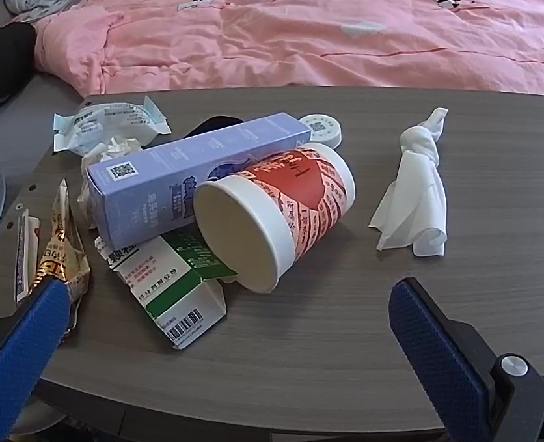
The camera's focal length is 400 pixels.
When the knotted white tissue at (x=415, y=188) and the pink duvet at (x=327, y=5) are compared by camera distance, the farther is the pink duvet.
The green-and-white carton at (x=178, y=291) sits 21cm from the camera.
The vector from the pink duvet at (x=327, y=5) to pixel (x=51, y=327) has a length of 77cm.
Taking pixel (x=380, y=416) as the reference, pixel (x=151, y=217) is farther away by 4cm.
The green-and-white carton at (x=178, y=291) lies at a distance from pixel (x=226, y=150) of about 9cm.
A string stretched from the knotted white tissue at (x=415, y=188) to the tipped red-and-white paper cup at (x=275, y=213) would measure 11cm.
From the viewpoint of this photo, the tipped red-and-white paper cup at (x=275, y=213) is 20cm away.
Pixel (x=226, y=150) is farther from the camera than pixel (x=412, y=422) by 6cm.
